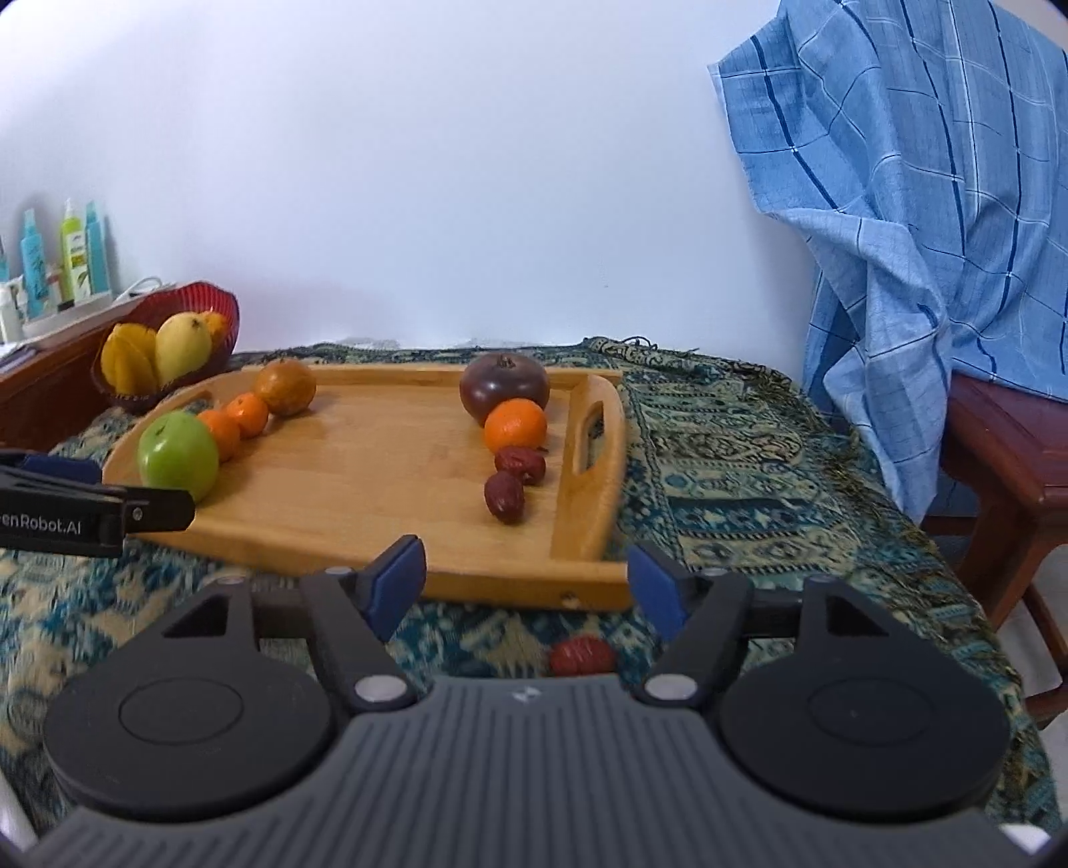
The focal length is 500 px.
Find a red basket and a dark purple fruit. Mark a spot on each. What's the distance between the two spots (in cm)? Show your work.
Red basket: pixel (211, 298), depth ≈ 55.6 cm
Dark purple fruit: pixel (504, 389), depth ≈ 33.8 cm
Gap in the image plane ≈ 43.2 cm
Depth gap = 55.6 − 33.8 = 21.8 cm
Straight-line distance = √(gap in the image plane² + depth gap²) = √(43.2² + 21.8²) = 48.4 cm
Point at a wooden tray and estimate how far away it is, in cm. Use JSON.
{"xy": [374, 495], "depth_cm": 28.3}
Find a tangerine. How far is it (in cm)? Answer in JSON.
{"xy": [516, 426], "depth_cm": 30.3}
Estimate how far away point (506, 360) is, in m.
0.353
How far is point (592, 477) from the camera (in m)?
0.256
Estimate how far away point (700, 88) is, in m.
0.507
